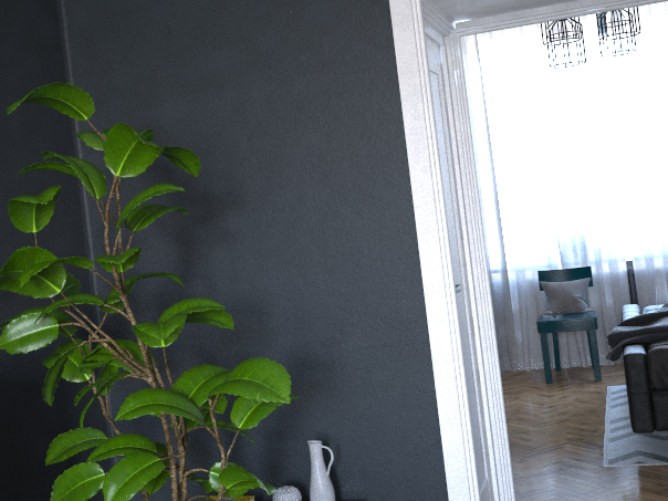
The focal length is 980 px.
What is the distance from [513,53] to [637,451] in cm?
368

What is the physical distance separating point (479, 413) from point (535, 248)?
3811 mm

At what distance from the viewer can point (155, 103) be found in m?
3.84

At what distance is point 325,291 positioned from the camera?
370 centimetres

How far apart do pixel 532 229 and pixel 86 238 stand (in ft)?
15.6

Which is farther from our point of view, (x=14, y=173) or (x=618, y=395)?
(x=618, y=395)

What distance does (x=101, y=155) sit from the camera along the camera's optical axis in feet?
12.9

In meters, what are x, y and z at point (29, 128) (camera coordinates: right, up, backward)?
(-1.15, 0.46, -3.63)

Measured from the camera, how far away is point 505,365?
8149 mm

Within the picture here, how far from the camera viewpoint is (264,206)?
3745mm

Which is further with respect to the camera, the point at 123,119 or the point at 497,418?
the point at 497,418

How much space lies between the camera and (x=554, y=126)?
7.87m

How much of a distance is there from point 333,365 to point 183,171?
955mm

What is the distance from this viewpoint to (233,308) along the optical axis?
381 cm

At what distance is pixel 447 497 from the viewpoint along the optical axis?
11.9ft

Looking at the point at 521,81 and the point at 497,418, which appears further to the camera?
the point at 521,81

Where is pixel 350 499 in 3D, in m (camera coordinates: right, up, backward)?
(0.06, -0.93, -3.73)

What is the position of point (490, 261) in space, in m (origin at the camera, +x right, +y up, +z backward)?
(1.27, -0.09, -8.11)

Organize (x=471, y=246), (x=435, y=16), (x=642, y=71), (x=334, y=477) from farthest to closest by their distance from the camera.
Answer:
(x=642, y=71) → (x=471, y=246) → (x=435, y=16) → (x=334, y=477)

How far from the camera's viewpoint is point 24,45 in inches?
144

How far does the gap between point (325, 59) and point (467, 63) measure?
4.57 metres

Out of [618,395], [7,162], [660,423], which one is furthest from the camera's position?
[618,395]

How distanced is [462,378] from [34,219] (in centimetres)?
163
